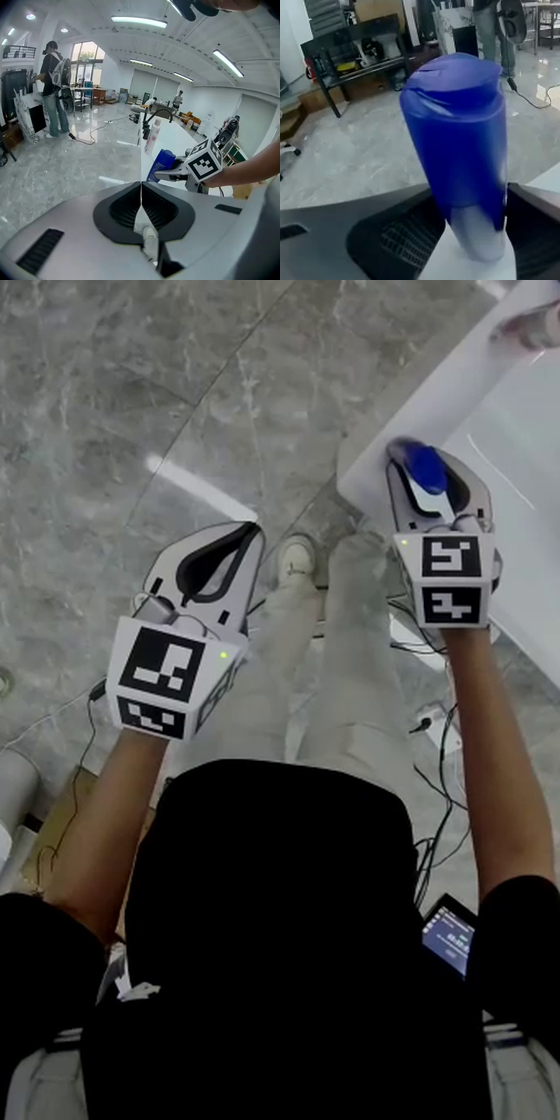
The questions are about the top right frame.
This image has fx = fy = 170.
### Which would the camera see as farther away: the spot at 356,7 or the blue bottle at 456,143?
the spot at 356,7

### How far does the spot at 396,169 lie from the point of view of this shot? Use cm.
112.2 cm

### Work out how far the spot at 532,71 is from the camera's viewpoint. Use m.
1.475 m

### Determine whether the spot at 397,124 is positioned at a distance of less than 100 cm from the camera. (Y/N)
N

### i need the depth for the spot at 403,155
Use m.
1.198 m

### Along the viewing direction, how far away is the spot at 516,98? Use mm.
1216 mm

